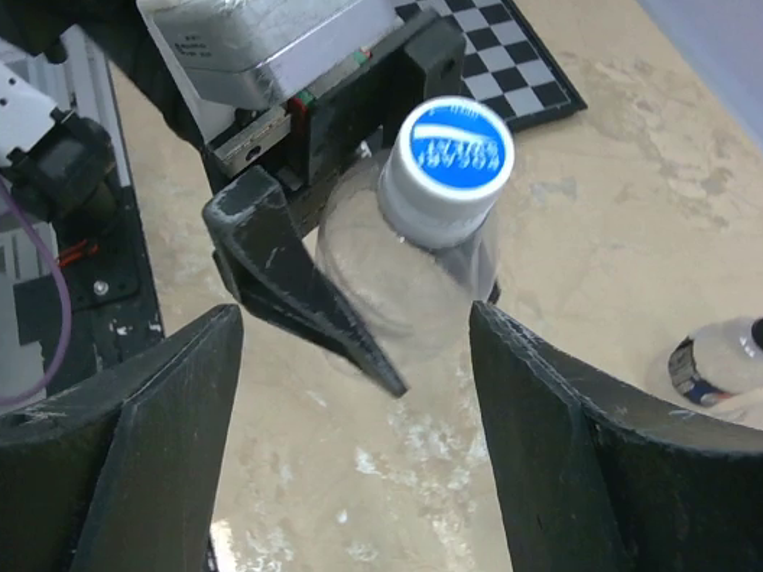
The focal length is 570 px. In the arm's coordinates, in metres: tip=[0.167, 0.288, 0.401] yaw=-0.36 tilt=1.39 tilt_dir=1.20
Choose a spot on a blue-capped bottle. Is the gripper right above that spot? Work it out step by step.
Blue-capped bottle: pixel (408, 244)
Spot straight below the gripper: (342, 489)
Offset right in the image ≈ 0.016 m
Offset up in the image ≈ 0.024 m
Image right, in the arm's axes = (cos(yaw), sin(yaw)) = (cos(-0.36), sin(-0.36)) = (0.936, -0.352)
Image up, in the arm's axes = (-sin(yaw), cos(yaw)) = (0.352, 0.936)
Move = offset right × image right + offset up × image up = 0.016 × (0.936, -0.352) + 0.024 × (0.352, 0.936) = (0.023, 0.017) m
New position = tip + move = (0.167, 0.288) + (0.023, 0.017) = (0.190, 0.305) m
Length of the move = √(0.023² + 0.017²) = 0.029 m
Lined up (within 0.02 m)? 0.029 ≥ 0.02, so no
